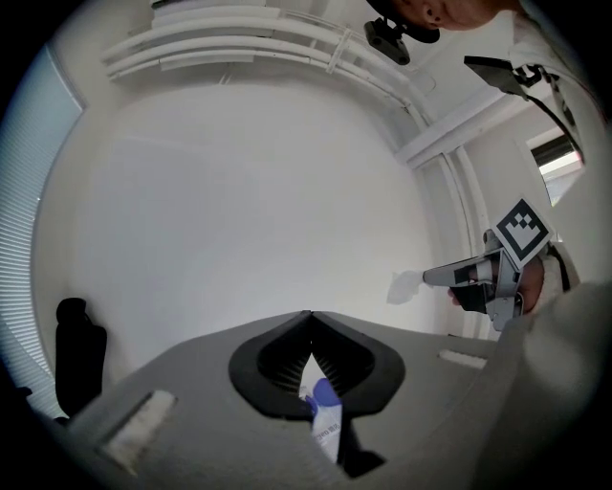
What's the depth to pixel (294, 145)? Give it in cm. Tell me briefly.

77.2cm.

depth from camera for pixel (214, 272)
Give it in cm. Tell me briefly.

Its depth is about 54.6cm.

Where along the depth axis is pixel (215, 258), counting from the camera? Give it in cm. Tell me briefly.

I'd say 55.6cm.

